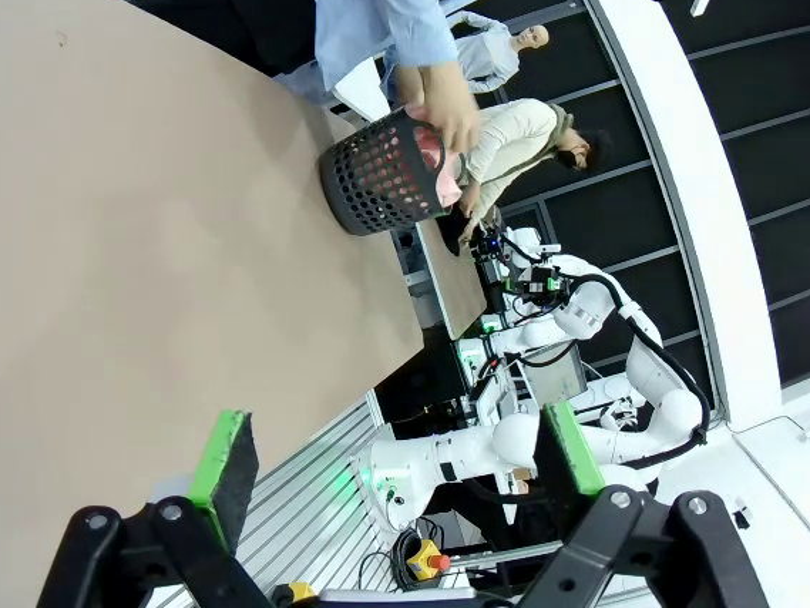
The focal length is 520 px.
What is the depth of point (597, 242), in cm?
488.7
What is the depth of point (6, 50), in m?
0.33
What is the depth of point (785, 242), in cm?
401.6
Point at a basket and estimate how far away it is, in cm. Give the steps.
Position in the image: (379, 181)
Opposite edges: (328, 200), (445, 151)
Size in the image = √((445 − 328)² + (200 − 151)²) = 127 px
Actual size ≈ 23.5 cm
Distance = focal length × actual size / size in the image = 520 × 23.5 / 127 = 96.2 cm
